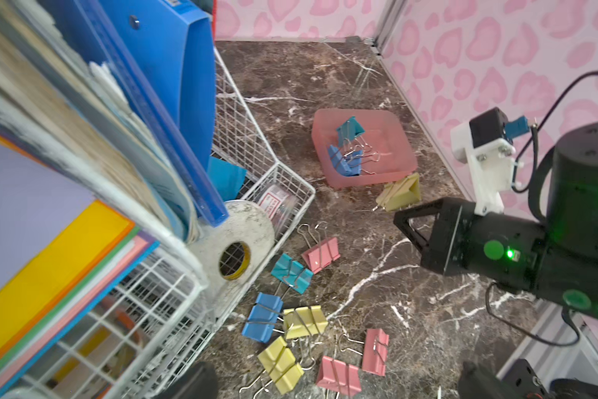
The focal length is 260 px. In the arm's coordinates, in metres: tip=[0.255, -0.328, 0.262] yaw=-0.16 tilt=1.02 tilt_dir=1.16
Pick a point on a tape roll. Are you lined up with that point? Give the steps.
Tape roll: pixel (232, 237)
Going straight down, the gripper lands at: (260, 379)
Offset right in the image ≈ -0.054 m
Offset up in the image ≈ 0.123 m
Image right, in the arm's axes = (cos(yaw), sin(yaw)) = (cos(-0.16), sin(-0.16)) = (0.987, -0.159)
Image up, in the arm's axes = (-sin(yaw), cos(yaw)) = (0.159, 0.987)
Move = offset right × image right + offset up × image up = -0.054 × (0.987, -0.159) + 0.123 × (0.159, 0.987) = (-0.034, 0.130) m
Target = tip + move = (0.255, -0.328) + (-0.034, 0.130) = (0.221, -0.198) m
Length of the move = √((-0.034)² + 0.130²) = 0.134 m
Lined up (within 0.02 m)? 0.134 ≥ 0.02, so no
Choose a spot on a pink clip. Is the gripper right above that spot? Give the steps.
Pink clip: pixel (339, 381)
Going straight down, the gripper lands at: (260, 379)
Offset right in the image ≈ 0.093 m
Offset up in the image ≈ -0.002 m
Image right, in the arm's axes = (cos(yaw), sin(yaw)) = (cos(-0.16), sin(-0.16)) = (0.987, -0.159)
Image up, in the arm's axes = (-sin(yaw), cos(yaw)) = (0.159, 0.987)
Move = offset right × image right + offset up × image up = 0.093 × (0.987, -0.159) + (-0.002) × (0.159, 0.987) = (0.091, -0.017) m
Target = tip + move = (0.255, -0.328) + (0.091, -0.017) = (0.346, -0.345) m
Length of the move = √(0.091² + (-0.017)²) = 0.093 m
Lined up (within 0.02 m)? 0.093 ≥ 0.02, so no
